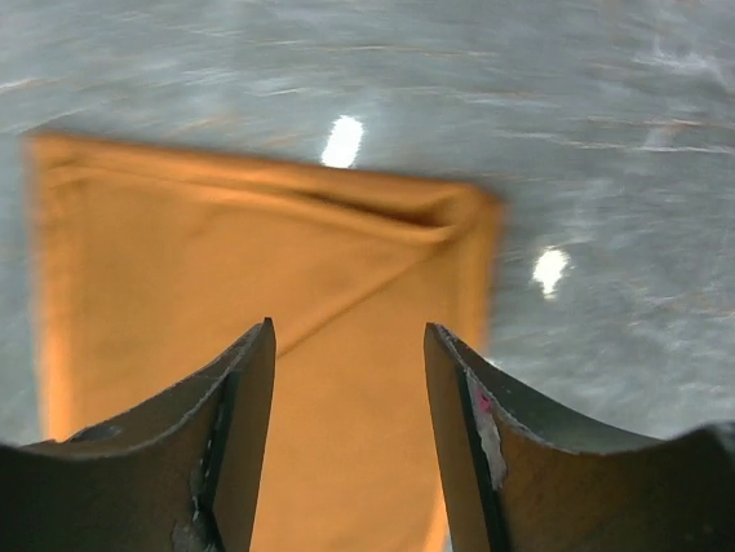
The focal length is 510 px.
what's the gap in depth from the spot at (185,447) to the spot at (226,276)
In cm, please. Answer: 18.6 cm
The spot at (721,498) vs the spot at (128,345): is the first one nearer the camera? Reply YES or NO. Answer: YES
Please determine whether the spot at (153,74) is closer to the camera than the spot at (442,66). Reply YES or NO. Answer: NO
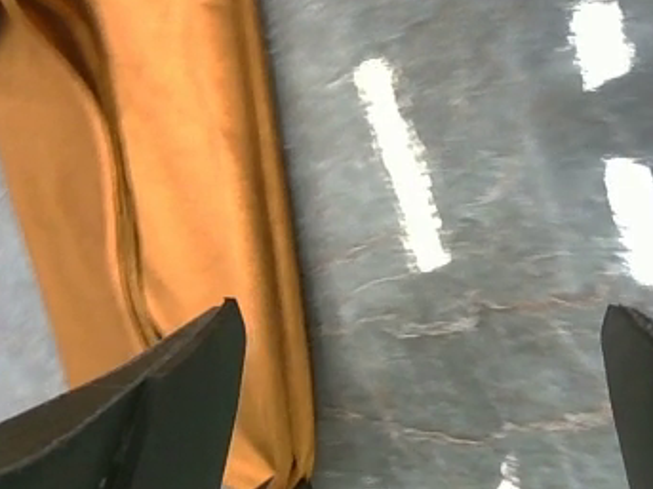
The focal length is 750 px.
what's the gap in depth from the spot at (155,474) to the spot at (294,255)
In cm, please. Answer: 14.9 cm
The spot at (172,2) vs the spot at (25,461): is the first one nearer the camera? Reply YES or NO. Answer: NO
Please determine whether the spot at (164,472) is closer to the camera than the spot at (400,185). Reply YES or NO. Answer: YES
